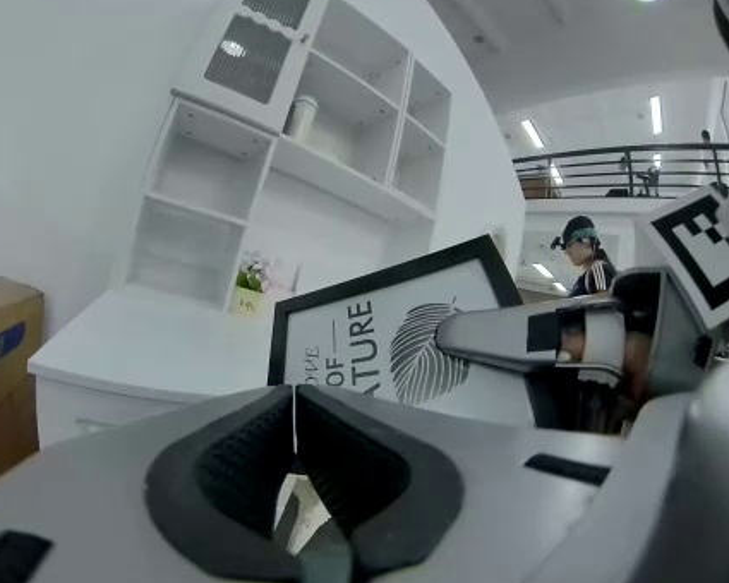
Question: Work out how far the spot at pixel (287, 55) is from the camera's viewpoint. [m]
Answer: 0.520 m.

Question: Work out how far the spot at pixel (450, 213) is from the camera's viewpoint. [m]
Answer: 1.462 m.

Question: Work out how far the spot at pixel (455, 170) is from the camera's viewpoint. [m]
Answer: 1.452 m.

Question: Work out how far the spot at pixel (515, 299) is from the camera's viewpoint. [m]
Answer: 0.173 m.

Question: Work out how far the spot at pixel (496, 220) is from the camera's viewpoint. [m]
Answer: 1.865 m.

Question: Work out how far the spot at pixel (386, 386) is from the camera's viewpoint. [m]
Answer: 0.176 m.

